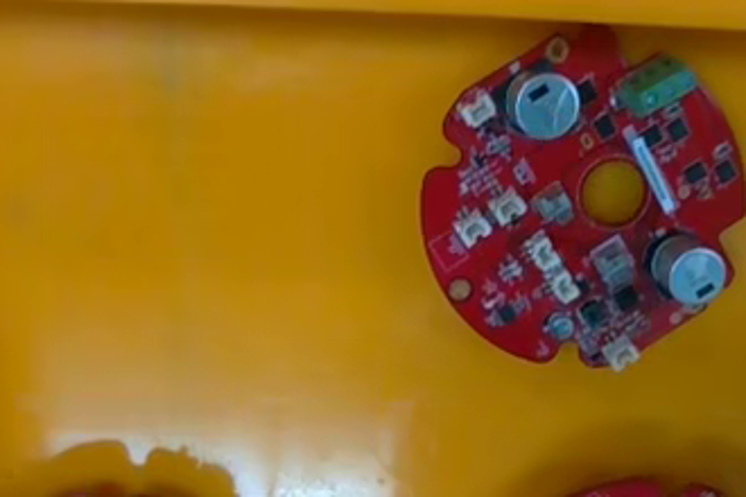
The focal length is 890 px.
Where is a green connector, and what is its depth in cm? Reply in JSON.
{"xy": [654, 84], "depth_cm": 22.6}
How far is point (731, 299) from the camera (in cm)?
26.5
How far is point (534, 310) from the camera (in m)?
0.249
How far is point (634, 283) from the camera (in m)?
0.252
